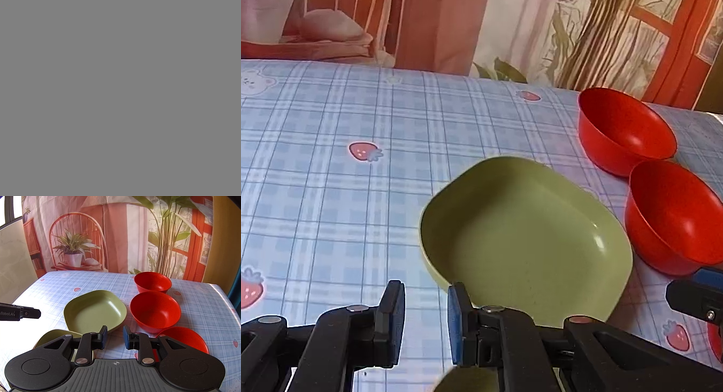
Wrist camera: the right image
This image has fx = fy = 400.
- camera range to point 366,216: 30 centimetres
- camera range to point 656,120: 43 centimetres
- nearest to cam (point 307,261|point 685,46): point 307,261
- point 332,20 distance from lens: 50 centimetres
- point 518,374 distance from lens: 7 centimetres
- point 694,171 distance to camera: 47 centimetres
- range point 694,171 to point 518,374: 49 centimetres
